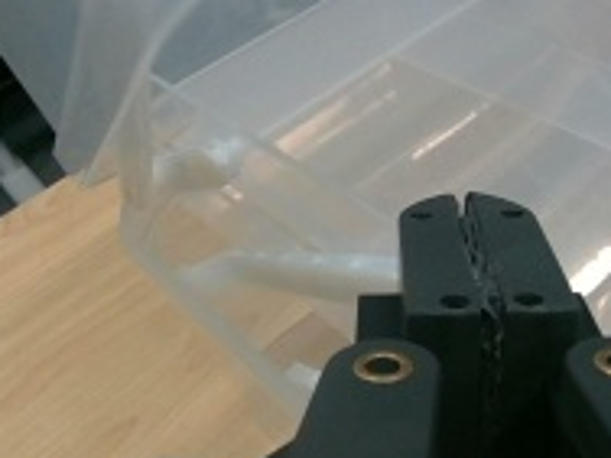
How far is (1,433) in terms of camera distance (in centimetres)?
31.5

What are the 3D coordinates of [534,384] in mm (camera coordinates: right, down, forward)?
(28, 19, 83)

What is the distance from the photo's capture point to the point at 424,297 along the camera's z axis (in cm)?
8.7

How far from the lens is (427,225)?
10.9 centimetres

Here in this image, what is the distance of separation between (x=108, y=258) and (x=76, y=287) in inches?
0.87

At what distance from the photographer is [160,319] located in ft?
1.117

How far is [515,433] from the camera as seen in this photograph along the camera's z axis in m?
0.085

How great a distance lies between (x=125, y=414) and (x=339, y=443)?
0.258 meters

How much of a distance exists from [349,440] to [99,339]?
295mm

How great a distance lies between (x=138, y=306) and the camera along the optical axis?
13.80 inches

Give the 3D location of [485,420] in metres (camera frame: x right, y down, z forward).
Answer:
(0.023, 0.024, 0.086)

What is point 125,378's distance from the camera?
0.320 metres

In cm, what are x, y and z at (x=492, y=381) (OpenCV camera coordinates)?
(2.4, 1.9, 8.5)

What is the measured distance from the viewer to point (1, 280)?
1.284 feet

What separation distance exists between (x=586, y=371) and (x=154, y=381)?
265 millimetres

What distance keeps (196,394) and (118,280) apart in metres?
0.091

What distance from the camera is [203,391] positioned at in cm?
30.3
